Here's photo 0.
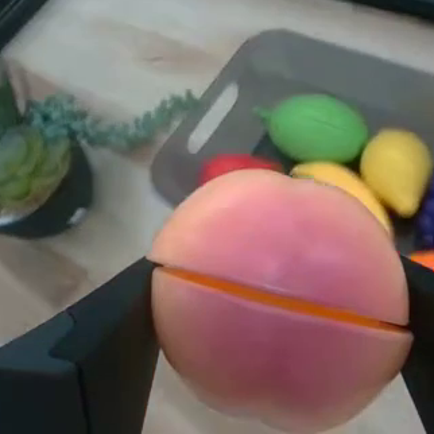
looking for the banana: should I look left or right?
right
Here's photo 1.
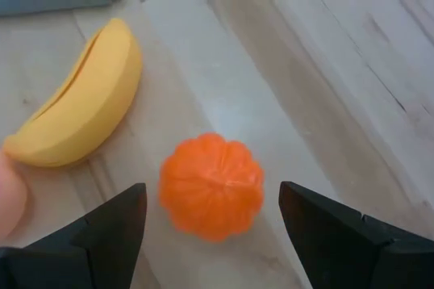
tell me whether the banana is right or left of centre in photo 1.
left
